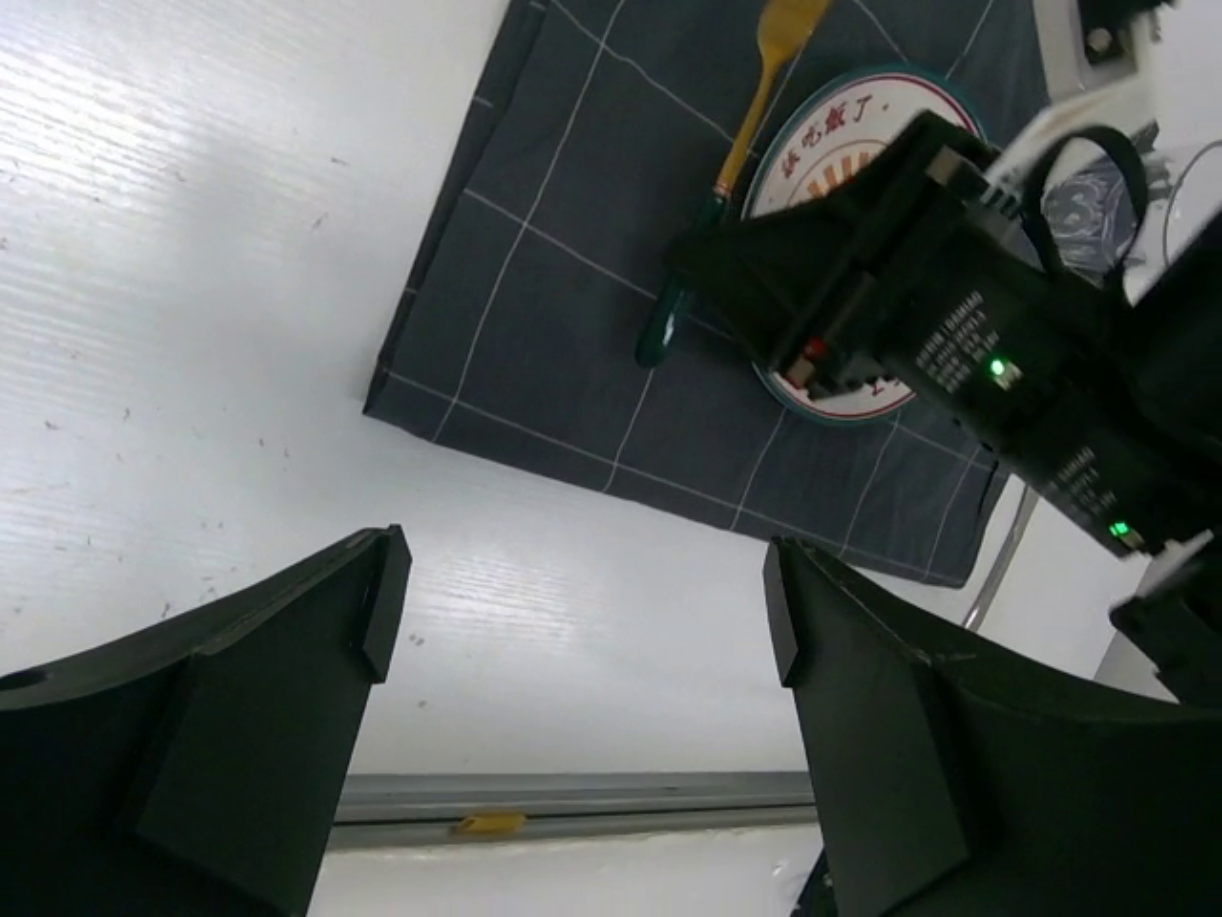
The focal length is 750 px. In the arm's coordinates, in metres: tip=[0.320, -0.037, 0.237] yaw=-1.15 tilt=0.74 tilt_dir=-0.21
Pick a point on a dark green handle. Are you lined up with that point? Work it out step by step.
Dark green handle: at (673, 304)
Spot straight below the gripper: (367, 368)
Offset right in the image ≈ 0.147 m
Offset up in the image ≈ 0.024 m
Image right, in the arm's axes = (cos(yaw), sin(yaw)) = (cos(-1.15), sin(-1.15)) = (0.408, -0.913)
Image up, in the arm's axes = (-sin(yaw), cos(yaw)) = (0.913, 0.408)
Move = offset right × image right + offset up × image up = 0.147 × (0.408, -0.913) + 0.024 × (0.913, 0.408) = (0.082, -0.124) m
New position = tip + move = (0.320, -0.037) + (0.082, -0.124) = (0.402, -0.161) m
Distance to move = √(0.082² + (-0.124)²) = 0.149 m
Lined up (within 0.02 m)? 0.149 ≥ 0.02, so no
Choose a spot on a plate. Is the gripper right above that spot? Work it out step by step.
Plate: at (860, 113)
Spot straight below the gripper: (367, 368)
Offset right in the image ≈ 0.267 m
Offset up in the image ≈ 0.122 m
Image right, in the arm's axes = (cos(yaw), sin(yaw)) = (cos(-1.15), sin(-1.15)) = (0.408, -0.913)
Image up, in the arm's axes = (-sin(yaw), cos(yaw)) = (0.913, 0.408)
Move = offset right × image right + offset up × image up = 0.267 × (0.408, -0.913) + 0.122 × (0.913, 0.408) = (0.220, -0.194) m
New position = tip + move = (0.320, -0.037) + (0.220, -0.194) = (0.540, -0.231) m
Distance to move = √(0.220² + (-0.194)²) = 0.293 m
Lined up (within 0.02 m)? 0.293 ≥ 0.02, so no
